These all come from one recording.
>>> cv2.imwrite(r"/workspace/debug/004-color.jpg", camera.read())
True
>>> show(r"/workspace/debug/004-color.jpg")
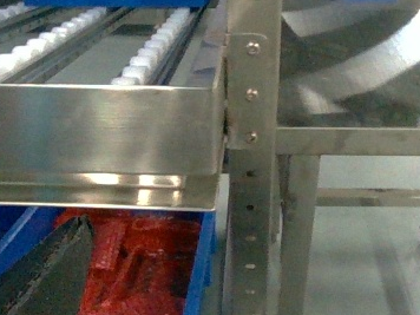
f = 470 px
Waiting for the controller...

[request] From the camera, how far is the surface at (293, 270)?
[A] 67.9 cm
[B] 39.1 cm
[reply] A
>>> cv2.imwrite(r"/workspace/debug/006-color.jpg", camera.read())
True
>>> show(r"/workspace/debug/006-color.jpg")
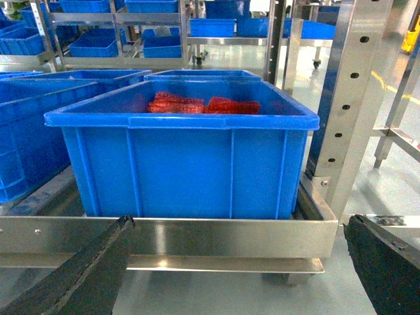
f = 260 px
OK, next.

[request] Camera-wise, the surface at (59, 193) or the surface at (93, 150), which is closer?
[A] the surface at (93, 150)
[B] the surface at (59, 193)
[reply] A
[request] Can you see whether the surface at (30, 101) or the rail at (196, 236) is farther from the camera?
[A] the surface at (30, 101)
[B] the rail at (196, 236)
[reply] A
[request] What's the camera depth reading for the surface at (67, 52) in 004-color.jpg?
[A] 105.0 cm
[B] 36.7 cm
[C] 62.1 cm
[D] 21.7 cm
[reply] C
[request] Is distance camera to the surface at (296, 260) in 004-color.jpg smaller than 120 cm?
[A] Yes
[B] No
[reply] A
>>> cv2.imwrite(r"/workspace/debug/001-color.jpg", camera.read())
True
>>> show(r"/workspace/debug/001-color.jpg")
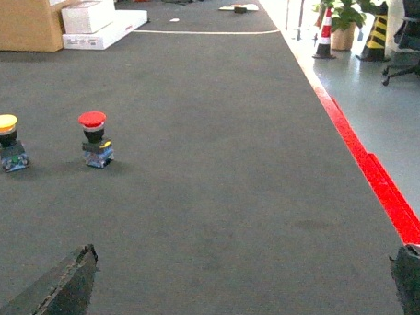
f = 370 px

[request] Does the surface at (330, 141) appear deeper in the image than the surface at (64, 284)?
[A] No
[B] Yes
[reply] B
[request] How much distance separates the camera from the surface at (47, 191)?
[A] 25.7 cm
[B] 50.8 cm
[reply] B
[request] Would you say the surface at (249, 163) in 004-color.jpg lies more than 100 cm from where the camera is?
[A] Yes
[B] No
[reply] B
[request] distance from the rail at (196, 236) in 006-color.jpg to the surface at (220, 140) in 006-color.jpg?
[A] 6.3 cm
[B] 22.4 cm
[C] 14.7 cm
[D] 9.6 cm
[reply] C
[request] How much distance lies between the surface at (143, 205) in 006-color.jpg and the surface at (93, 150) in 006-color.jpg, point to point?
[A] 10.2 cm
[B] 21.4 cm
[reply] A
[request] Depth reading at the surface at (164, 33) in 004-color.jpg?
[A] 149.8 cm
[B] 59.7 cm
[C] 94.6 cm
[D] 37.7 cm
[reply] B
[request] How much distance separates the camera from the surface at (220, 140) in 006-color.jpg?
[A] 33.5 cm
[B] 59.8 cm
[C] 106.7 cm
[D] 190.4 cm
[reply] A
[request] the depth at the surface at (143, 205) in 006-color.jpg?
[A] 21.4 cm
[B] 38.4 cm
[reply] B
